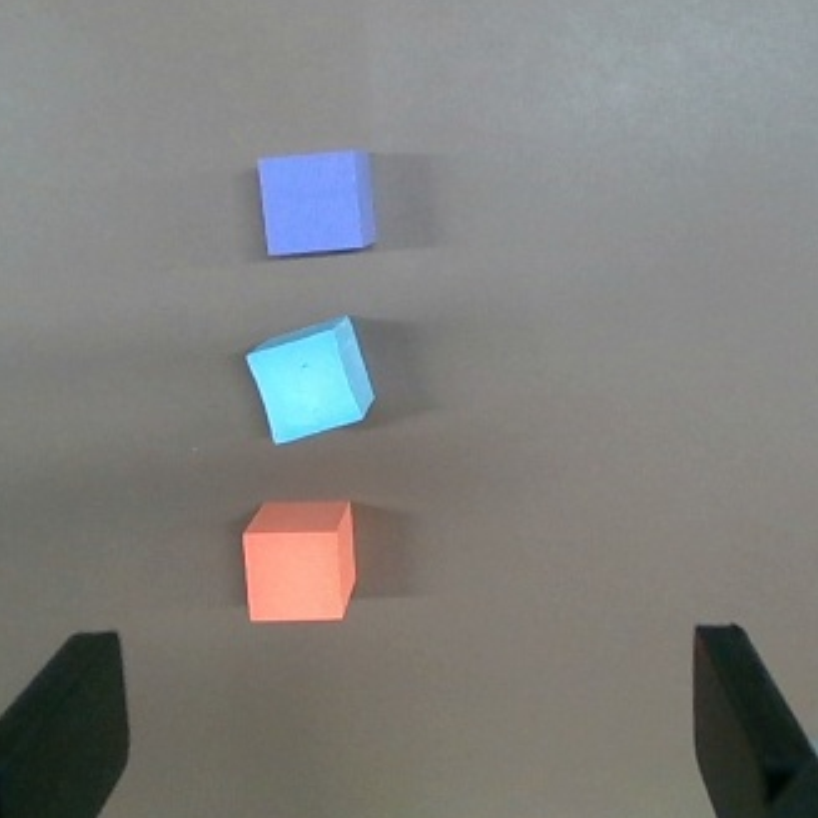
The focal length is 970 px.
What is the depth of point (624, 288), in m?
0.65
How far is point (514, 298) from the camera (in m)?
0.65
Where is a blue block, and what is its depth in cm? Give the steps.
Location: (308, 373)
Edges: (260, 396), (363, 365)
Size in the image = sqrt((363 - 260)^2 + (396 - 365)^2) = 108 px
Real size: about 6.7 cm
Distance = focal length * real size / size in the image = 970 * 6.7 / 108 = 60.2 cm
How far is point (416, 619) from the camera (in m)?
0.69
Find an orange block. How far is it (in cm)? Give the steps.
Location: (298, 544)
Edges: (297, 502), (301, 617)
Size in the image = sqrt((301 - 297)^2 + (617 - 502)^2) = 115 px
Real size: about 7.6 cm
Distance = focal length * real size / size in the image = 970 * 7.6 / 115 = 64.1 cm
